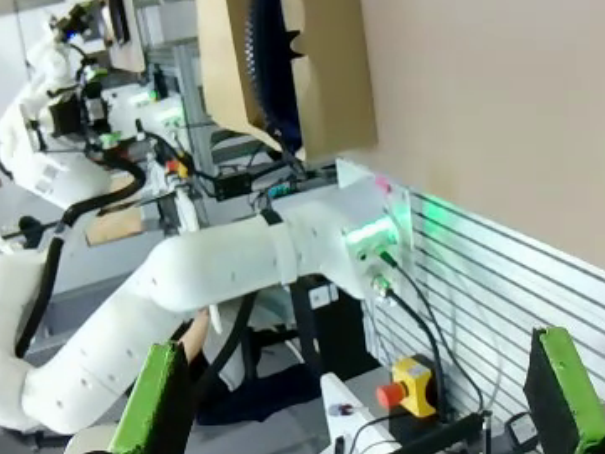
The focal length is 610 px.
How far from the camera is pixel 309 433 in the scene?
3.753 metres

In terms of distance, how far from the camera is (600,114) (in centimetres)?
34.7

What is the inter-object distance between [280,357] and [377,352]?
2.283 metres

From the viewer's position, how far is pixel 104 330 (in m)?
0.825

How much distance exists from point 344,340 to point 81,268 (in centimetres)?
357.0

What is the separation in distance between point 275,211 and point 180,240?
0.159m

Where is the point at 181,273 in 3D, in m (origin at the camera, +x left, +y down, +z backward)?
(0.166, 0.065, -0.828)

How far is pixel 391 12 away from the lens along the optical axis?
1.757ft

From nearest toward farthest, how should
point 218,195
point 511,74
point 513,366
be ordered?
point 511,74, point 513,366, point 218,195

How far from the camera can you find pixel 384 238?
935 millimetres

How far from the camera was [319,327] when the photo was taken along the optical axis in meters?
2.449

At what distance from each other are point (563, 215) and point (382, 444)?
2.273 ft

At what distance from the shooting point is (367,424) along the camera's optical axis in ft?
3.329

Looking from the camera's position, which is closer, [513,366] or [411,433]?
[513,366]

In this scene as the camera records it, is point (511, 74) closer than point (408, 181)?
Yes

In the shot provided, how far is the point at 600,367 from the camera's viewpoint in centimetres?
60.3

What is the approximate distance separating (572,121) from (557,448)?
31.5cm

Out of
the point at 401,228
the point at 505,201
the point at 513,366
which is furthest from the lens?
the point at 401,228

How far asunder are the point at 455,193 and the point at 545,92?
0.159 m

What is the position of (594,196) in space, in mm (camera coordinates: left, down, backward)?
(-193, -19, -373)

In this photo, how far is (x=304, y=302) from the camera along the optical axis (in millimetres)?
2514

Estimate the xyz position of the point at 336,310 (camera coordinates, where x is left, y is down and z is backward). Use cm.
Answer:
(-13.4, 34.0, -245.4)
